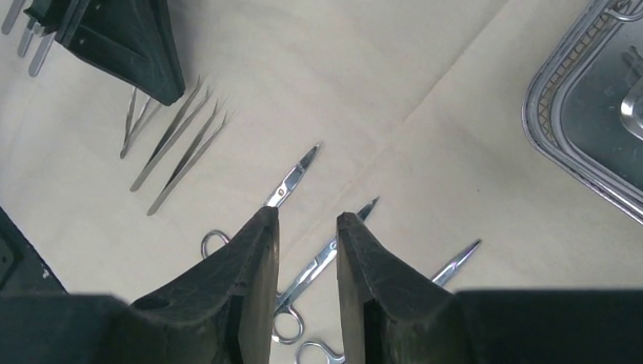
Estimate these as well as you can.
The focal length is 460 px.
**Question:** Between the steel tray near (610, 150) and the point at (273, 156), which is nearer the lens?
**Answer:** the steel tray near (610, 150)

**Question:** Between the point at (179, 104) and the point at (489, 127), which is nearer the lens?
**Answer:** the point at (489, 127)

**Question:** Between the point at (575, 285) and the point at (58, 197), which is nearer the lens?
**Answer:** the point at (575, 285)

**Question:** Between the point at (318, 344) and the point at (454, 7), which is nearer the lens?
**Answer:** the point at (454, 7)

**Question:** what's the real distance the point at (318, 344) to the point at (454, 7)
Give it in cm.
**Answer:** 24.5 cm

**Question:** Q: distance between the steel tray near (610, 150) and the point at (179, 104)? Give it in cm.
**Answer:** 29.8 cm

